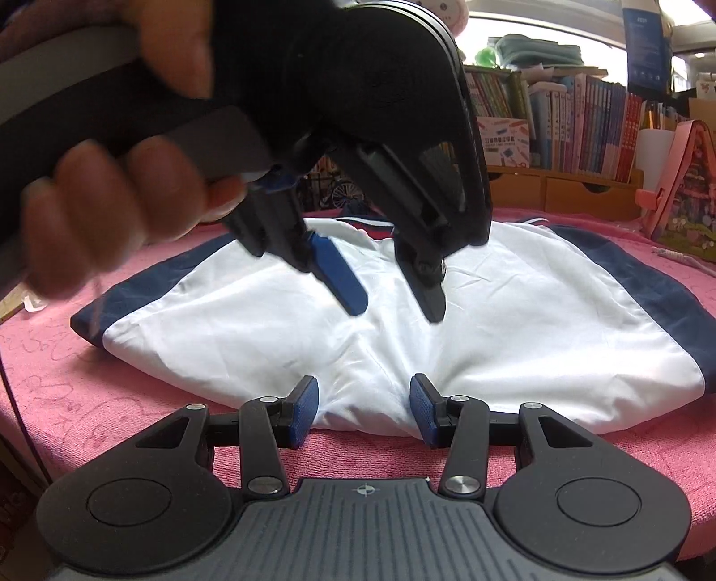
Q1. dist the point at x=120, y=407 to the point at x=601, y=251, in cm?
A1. about 38.0 cm

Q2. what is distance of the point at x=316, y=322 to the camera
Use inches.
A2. about 7.9 in

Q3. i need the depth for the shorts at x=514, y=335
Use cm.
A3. about 17.9 cm

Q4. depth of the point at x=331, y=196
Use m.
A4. about 0.607 m

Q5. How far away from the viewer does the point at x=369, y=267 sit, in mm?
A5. about 280 mm

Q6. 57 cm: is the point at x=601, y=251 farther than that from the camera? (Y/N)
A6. N

